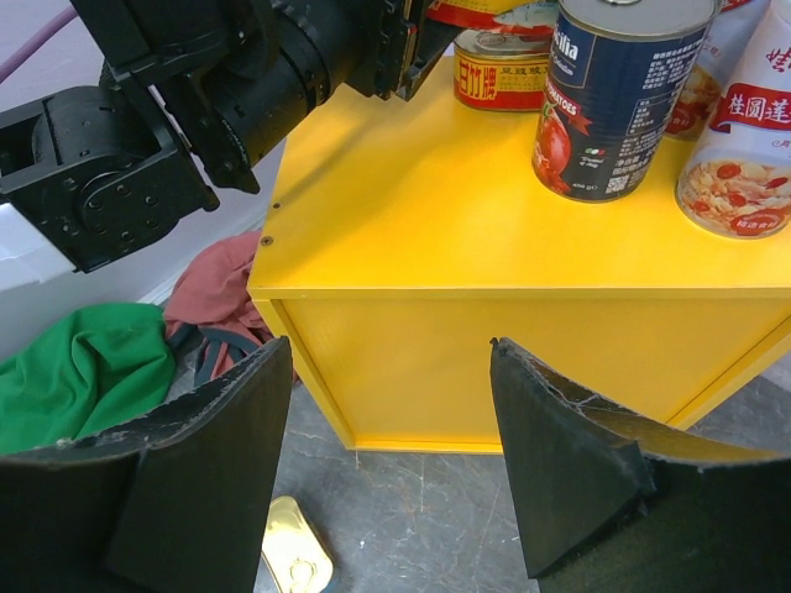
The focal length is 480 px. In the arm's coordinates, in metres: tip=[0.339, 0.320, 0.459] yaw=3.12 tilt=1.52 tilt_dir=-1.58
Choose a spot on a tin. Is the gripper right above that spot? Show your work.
Tin: pixel (501, 68)
Going straight down, the gripper lands at: (428, 560)
Offset right in the image ≈ 0.071 m
Offset up in the image ≈ 0.248 m
Image right, in the arm's axes = (cos(yaw), sin(yaw)) = (cos(3.12), sin(3.12)) = (-1.000, 0.022)
Image up, in the arm's axes = (-sin(yaw), cos(yaw)) = (-0.022, -1.000)
Move = offset right × image right + offset up × image up = 0.071 × (-1.000, 0.022) + 0.248 × (-0.022, -1.000) = (-0.076, -0.246) m
New position = tip + move = (0.339, 0.320) + (-0.076, -0.246) = (0.263, 0.074) m
Length of the move = √((-0.076)² + (-0.246)²) = 0.257 m
Lined up (within 0.02 m)? 0.257 ≥ 0.02, so no
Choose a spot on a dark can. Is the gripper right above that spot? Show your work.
Dark can: pixel (622, 54)
Going straight down, the gripper lands at: (428, 560)
Offset right in the image ≈ 0.109 m
Offset up in the image ≈ 0.149 m
Image right, in the arm's axes = (cos(yaw), sin(yaw)) = (cos(3.12), sin(3.12)) = (-1.000, 0.022)
Image up, in the arm's axes = (-sin(yaw), cos(yaw)) = (-0.022, -1.000)
Move = offset right × image right + offset up × image up = 0.109 × (-1.000, 0.022) + 0.149 × (-0.022, -1.000) = (-0.112, -0.147) m
New position = tip + move = (0.339, 0.320) + (-0.112, -0.147) = (0.227, 0.173) m
Length of the move = √((-0.112)² + (-0.147)²) = 0.185 m
Lined up (within 0.02 m)? 0.185 ≥ 0.02, so no
